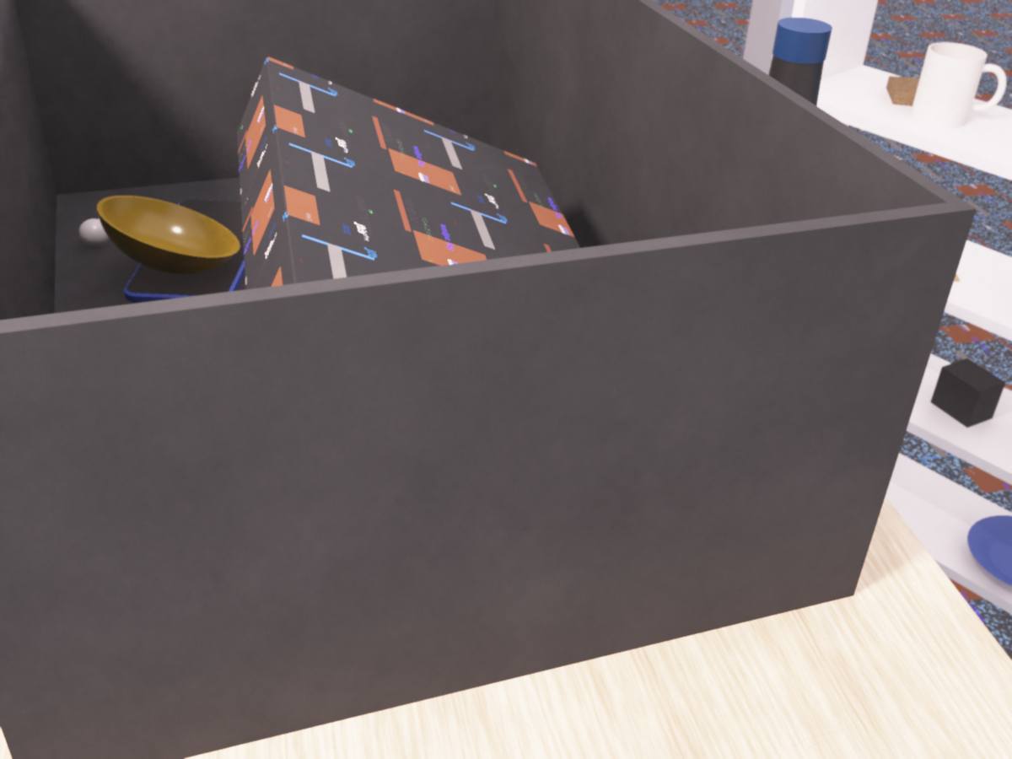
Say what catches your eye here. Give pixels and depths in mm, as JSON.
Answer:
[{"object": "bulb", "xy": [93, 234], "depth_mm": 808}]

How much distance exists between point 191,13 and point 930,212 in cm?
64.3

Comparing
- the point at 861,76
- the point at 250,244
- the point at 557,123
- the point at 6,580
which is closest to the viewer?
the point at 6,580

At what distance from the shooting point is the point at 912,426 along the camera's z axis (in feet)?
5.501

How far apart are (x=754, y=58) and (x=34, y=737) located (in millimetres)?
2800

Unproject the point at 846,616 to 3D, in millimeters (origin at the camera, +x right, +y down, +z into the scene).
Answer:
(173, 121, 540)

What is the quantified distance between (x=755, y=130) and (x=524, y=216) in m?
0.150

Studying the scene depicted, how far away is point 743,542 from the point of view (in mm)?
499

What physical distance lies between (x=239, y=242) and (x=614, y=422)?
48.2cm

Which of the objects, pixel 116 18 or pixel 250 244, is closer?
pixel 250 244

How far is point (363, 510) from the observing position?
1.351 feet

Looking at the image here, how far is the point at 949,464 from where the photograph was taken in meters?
1.979

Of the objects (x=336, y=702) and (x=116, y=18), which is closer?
(x=336, y=702)

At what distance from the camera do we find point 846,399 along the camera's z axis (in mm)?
466

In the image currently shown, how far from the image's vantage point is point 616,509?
1.502ft

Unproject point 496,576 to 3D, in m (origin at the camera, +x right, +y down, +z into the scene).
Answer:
(-0.004, 0.085, 0.457)

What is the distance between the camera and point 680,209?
0.654 m

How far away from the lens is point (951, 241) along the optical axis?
17.06 inches
